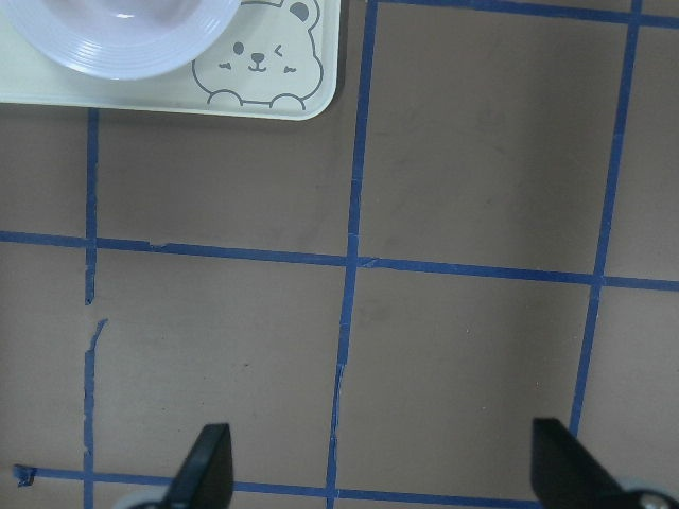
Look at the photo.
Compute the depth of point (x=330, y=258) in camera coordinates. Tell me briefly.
46.6 cm.

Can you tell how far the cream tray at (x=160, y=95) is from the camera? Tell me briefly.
About 44.1 cm from the camera.

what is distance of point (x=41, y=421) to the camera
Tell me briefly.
Approximately 47.9 cm.

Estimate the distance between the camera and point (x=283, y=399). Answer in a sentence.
The camera is 48.4 cm from point (x=283, y=399).

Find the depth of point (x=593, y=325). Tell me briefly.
Approximately 48.0 cm.

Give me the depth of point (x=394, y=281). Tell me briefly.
Roughly 47.1 cm.

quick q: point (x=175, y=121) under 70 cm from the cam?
Yes.

